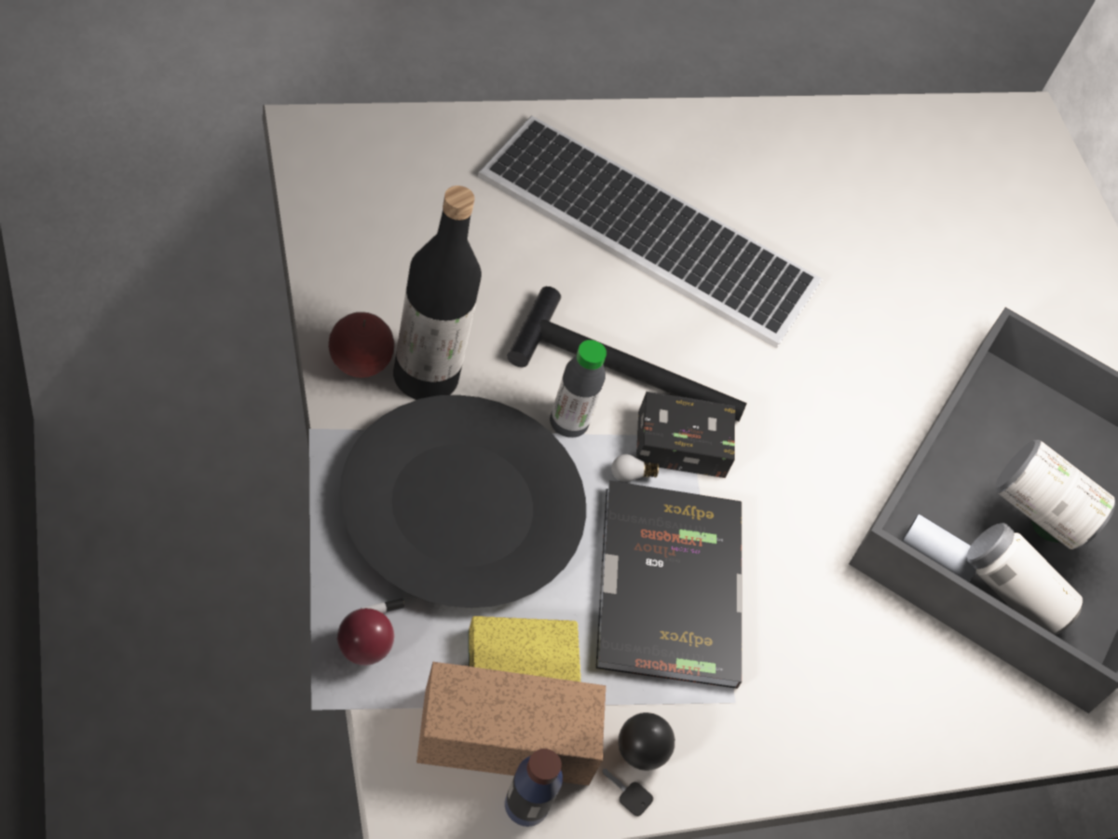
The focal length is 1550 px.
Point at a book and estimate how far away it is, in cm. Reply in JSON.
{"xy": [671, 585], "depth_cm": 164.9}
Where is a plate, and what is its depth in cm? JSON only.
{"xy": [463, 501], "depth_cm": 167.8}
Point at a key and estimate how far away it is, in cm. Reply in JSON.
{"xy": [632, 795], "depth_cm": 152.5}
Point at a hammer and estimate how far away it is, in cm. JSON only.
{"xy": [615, 357], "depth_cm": 180.3}
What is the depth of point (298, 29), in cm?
302.8
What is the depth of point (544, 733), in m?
1.476
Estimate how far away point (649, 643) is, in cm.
160.6
